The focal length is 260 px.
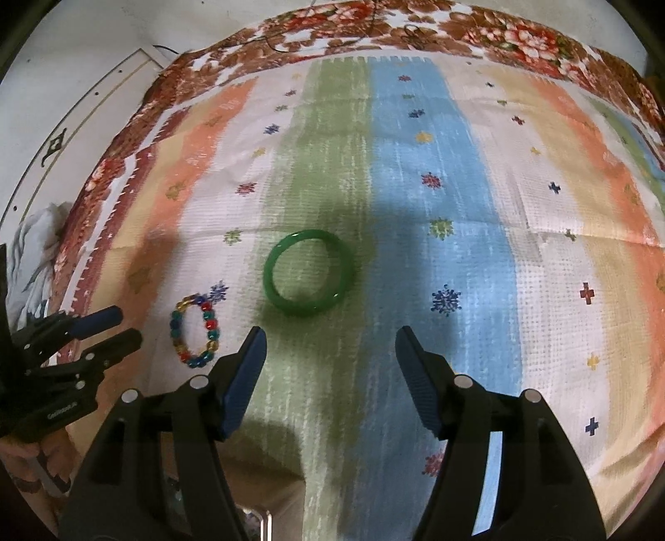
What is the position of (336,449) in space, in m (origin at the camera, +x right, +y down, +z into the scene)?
(0.003, 0.124, 0.144)

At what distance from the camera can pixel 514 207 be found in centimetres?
18.5

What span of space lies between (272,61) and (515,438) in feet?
2.271

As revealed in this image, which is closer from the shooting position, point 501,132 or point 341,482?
point 341,482

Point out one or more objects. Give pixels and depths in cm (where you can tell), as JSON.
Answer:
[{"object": "striped cloth", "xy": [540, 207], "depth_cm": 17.9}, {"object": "green bangle", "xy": [309, 273]}, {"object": "bead bracelet", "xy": [195, 330]}]

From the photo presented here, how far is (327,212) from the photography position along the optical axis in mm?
226

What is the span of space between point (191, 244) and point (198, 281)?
0.169 feet

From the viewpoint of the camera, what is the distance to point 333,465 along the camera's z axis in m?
0.139

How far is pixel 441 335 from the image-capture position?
0.163m

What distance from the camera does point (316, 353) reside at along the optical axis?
0.176 m

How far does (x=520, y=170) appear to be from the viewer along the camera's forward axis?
199 mm

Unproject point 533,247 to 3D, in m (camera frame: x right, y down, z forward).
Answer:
(0.170, -0.019, 0.167)

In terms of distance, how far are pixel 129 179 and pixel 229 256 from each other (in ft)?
1.287

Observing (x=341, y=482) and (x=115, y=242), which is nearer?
(x=341, y=482)

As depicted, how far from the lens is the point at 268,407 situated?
6.50 inches

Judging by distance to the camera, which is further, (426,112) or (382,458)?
(426,112)

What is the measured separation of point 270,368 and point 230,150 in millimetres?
286

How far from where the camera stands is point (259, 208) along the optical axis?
245 mm
